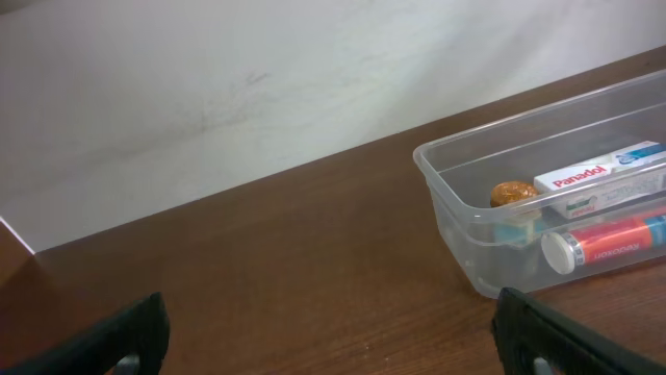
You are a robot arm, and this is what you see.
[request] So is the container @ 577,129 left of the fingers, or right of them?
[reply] right
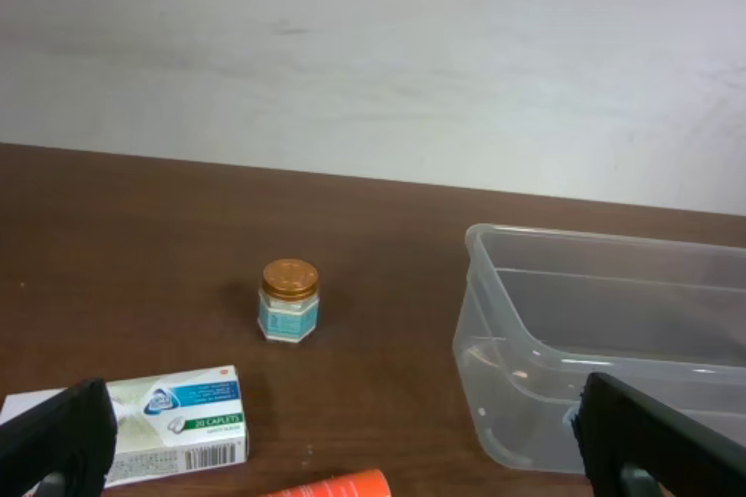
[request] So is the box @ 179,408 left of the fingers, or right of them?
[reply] left
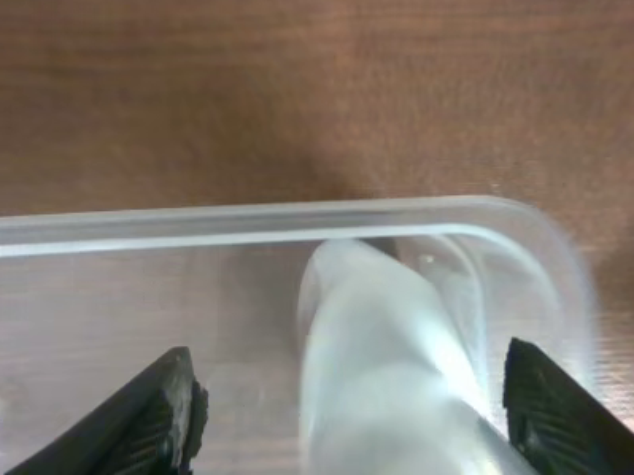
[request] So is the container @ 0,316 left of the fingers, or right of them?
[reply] left
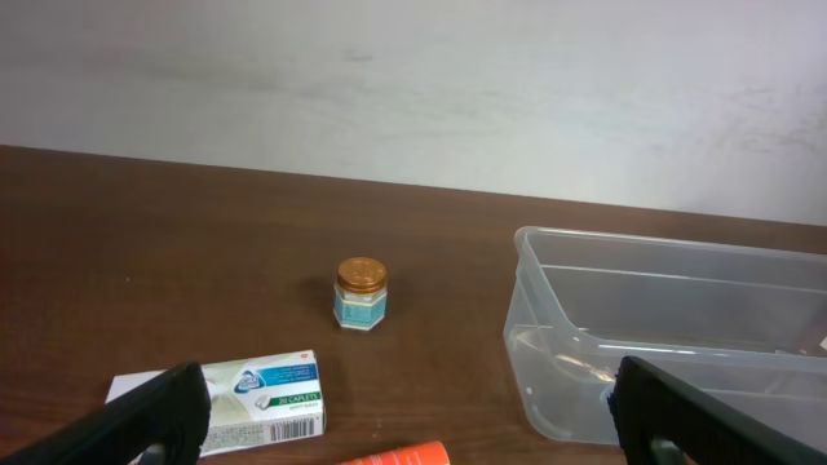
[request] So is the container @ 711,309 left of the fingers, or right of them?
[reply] right
